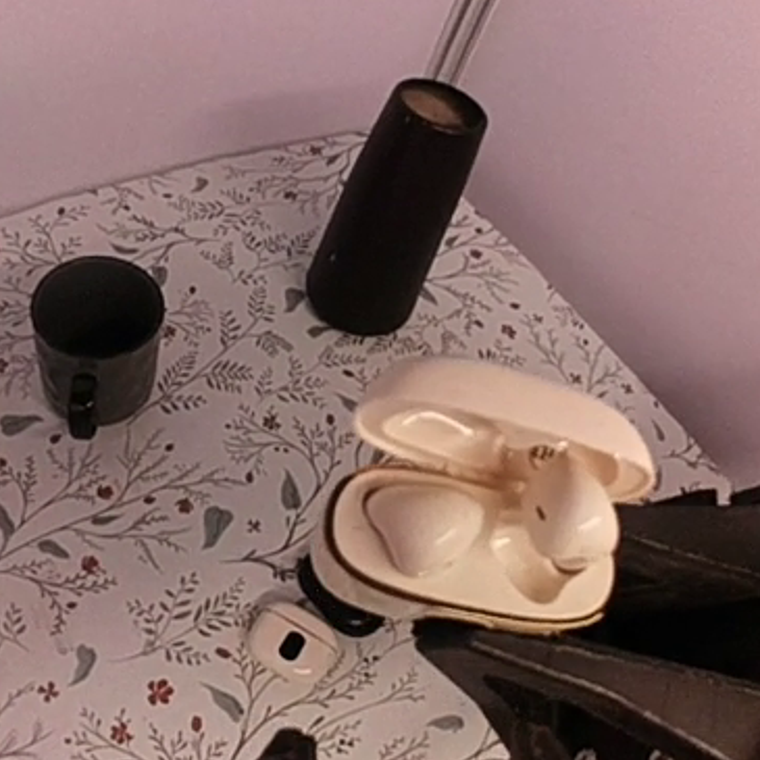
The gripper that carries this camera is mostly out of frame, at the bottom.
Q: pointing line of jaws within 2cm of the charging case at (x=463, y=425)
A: No.
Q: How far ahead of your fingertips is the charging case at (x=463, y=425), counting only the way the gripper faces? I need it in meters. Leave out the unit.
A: 0.038
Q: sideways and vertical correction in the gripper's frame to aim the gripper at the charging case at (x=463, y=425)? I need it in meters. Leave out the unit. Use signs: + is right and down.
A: 0.007, -0.034
